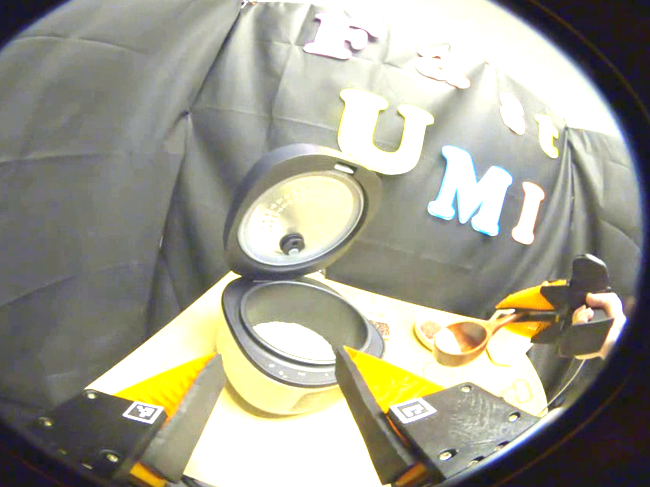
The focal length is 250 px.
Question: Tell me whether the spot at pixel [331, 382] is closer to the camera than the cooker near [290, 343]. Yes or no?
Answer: yes

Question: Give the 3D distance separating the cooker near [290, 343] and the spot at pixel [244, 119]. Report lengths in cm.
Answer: 84.0 centimeters

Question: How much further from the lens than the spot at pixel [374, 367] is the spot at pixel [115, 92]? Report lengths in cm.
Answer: 24.9 centimeters

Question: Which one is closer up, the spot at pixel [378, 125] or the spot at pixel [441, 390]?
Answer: the spot at pixel [441, 390]

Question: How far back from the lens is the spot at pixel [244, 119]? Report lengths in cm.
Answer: 75.9 centimeters

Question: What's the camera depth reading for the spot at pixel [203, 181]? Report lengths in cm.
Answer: 81.4 centimeters

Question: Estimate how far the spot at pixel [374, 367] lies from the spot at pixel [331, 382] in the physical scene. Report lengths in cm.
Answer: 20.4 centimeters

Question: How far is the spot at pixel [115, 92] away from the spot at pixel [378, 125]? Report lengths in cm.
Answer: 89.4 centimeters

